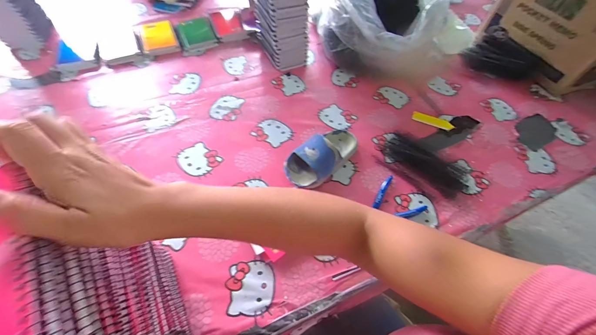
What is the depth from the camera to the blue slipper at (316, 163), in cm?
52.3
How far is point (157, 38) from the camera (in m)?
0.739
